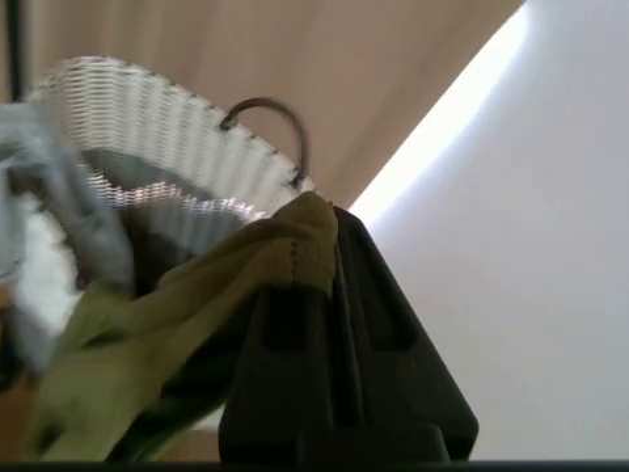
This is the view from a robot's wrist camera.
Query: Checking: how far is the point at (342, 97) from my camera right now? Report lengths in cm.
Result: about 95.1 centimeters
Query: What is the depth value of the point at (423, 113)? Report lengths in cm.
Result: about 89.3 centimeters
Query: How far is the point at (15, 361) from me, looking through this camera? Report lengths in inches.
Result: about 24.2 inches
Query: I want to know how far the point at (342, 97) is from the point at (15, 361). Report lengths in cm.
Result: about 79.7 centimeters
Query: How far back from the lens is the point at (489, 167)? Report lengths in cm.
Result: about 74.5 centimeters
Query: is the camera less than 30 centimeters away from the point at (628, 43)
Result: no
